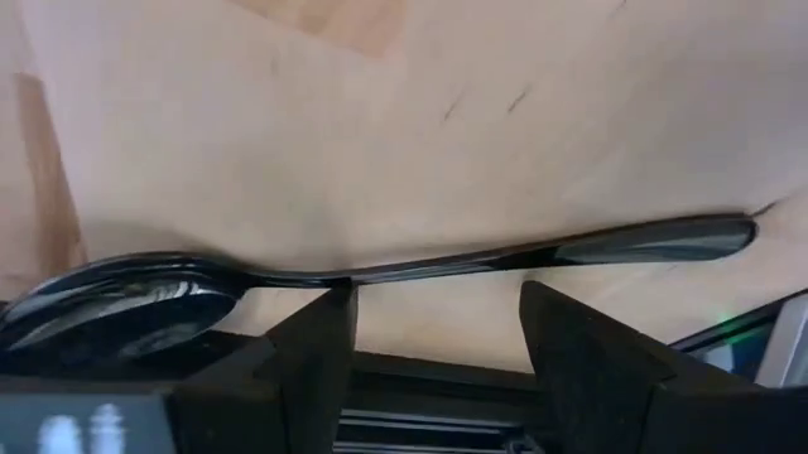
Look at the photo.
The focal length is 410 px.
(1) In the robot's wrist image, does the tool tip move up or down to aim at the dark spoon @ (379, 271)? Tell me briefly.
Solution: The gripper should go up.
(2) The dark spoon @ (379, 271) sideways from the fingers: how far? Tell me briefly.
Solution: Approximately 1.6 centimetres to the left.
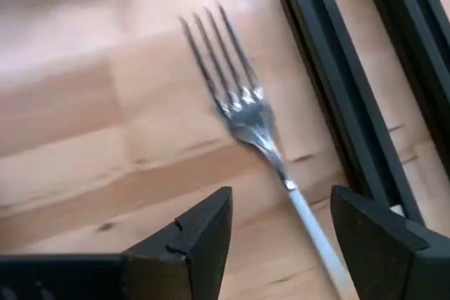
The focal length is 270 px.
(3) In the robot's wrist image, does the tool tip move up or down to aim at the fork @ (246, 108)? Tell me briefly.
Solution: The gripper should go up.
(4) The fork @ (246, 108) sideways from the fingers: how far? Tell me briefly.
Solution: Approximately 1.7 centimetres to the left.
